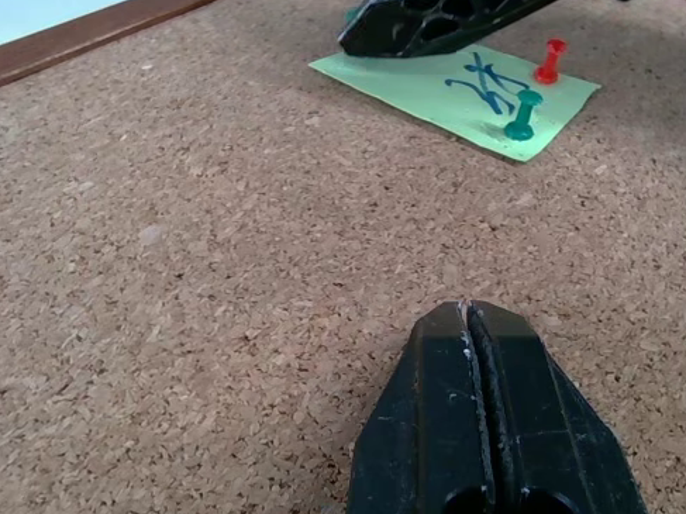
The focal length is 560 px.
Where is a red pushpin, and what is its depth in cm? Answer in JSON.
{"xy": [548, 61], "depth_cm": 16.4}
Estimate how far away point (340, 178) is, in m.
0.14
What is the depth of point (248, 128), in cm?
14.6
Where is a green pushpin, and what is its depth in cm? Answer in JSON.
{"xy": [521, 114], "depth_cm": 14.6}
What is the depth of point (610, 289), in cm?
11.7
